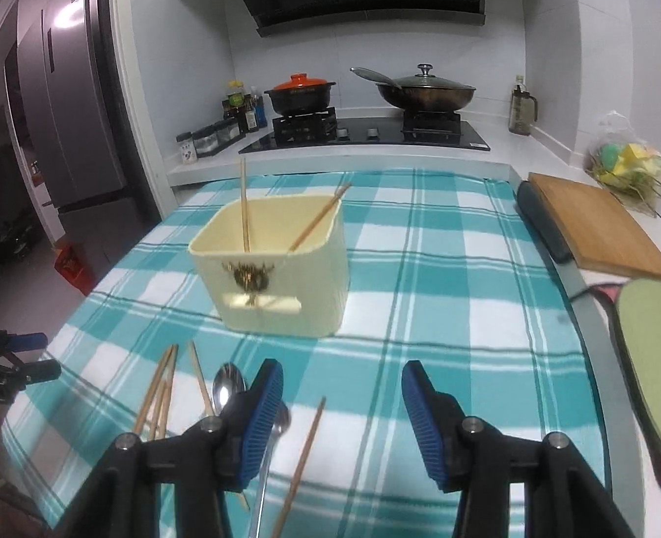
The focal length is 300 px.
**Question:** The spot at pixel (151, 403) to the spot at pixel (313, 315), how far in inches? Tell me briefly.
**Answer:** Roughly 8.9 in in a straight line.

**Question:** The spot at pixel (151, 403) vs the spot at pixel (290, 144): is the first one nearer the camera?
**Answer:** yes

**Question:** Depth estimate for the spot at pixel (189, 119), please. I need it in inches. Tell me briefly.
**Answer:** Depth: 36.4 in.

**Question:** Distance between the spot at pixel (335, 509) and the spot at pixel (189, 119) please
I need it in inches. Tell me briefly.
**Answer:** Just about 46.1 in.

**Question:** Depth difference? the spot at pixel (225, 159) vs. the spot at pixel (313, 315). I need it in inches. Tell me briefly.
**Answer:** Roughly 21.6 in farther from the camera.

